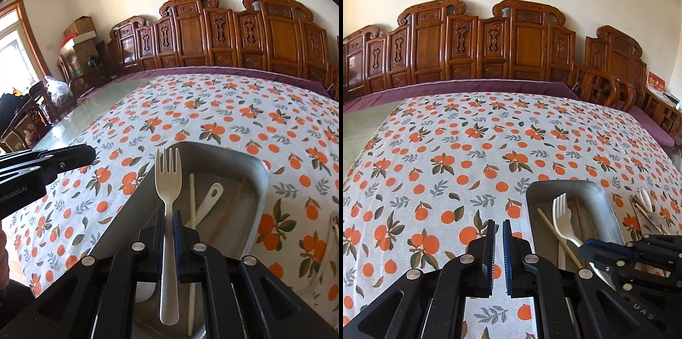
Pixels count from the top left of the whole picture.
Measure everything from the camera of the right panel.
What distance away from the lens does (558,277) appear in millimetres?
63

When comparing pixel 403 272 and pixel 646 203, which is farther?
pixel 646 203

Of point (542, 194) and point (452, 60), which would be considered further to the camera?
point (452, 60)

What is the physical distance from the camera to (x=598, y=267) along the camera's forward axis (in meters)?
0.126

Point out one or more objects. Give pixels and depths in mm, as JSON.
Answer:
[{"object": "tray", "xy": [609, 212], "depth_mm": 208}, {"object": "fork", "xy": [562, 218], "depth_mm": 172}]

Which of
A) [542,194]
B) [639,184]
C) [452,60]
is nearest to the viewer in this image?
[542,194]

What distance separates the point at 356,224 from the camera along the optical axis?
18.6 centimetres

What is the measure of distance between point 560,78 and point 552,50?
0.226 m

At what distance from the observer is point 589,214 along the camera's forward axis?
25.4 cm

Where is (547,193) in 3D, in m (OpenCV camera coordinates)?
(0.050, 0.033, 0.241)

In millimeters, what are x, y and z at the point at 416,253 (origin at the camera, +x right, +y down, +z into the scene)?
(-125, 109, 182)

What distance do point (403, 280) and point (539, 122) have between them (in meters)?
0.445

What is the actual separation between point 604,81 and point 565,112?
51.8cm

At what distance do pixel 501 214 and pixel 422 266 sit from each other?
134mm

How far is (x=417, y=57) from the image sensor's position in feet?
2.993

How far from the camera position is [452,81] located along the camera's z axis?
98.8 centimetres

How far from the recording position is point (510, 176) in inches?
11.73

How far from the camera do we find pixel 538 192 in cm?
23.6
